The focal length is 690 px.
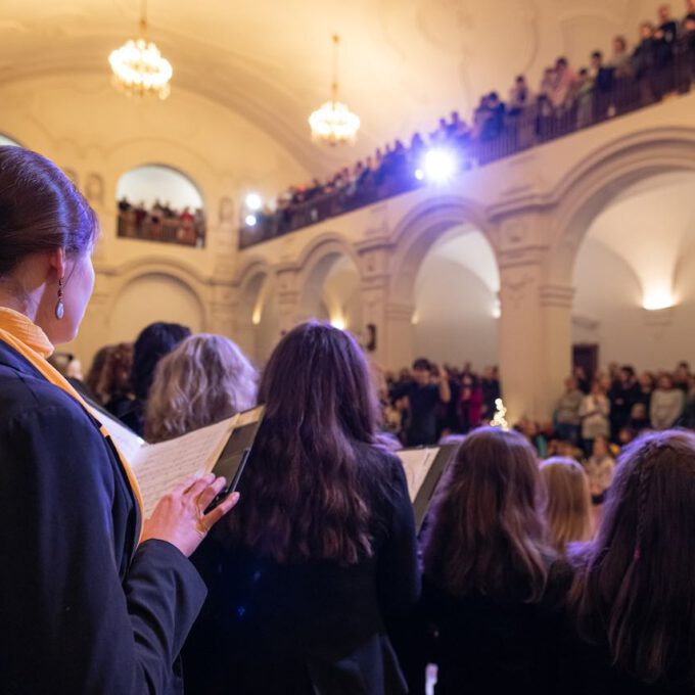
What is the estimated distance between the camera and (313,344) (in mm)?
1841

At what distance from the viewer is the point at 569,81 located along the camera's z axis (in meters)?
11.0

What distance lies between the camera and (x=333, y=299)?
20.6 m

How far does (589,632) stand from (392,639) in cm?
98

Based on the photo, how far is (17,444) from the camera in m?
0.85

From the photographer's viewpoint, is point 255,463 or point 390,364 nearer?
point 255,463

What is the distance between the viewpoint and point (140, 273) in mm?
18781

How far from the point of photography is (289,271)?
54.8 feet

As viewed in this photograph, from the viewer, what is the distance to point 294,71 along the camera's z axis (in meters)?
17.0

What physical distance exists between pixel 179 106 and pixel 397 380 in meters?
11.9

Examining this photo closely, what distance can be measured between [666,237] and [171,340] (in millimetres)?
13239

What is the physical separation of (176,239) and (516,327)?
462 inches

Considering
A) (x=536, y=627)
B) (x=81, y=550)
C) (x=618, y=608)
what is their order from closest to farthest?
1. (x=81, y=550)
2. (x=618, y=608)
3. (x=536, y=627)

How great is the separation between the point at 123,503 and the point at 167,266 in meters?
19.0

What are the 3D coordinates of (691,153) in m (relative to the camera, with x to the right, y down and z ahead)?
(4.23, -2.38, 8.48)

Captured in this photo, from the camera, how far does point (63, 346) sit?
54.4ft

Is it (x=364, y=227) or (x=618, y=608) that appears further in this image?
(x=364, y=227)

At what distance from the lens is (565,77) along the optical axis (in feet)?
36.4

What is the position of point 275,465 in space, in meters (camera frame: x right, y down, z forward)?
(-0.18, 0.30, 1.76)

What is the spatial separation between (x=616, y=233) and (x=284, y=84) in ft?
29.9

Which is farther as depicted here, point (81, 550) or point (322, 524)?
point (322, 524)

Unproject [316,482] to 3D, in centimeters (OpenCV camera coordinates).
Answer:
(-8, 34, 173)

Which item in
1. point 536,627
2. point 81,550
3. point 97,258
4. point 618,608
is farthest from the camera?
point 97,258
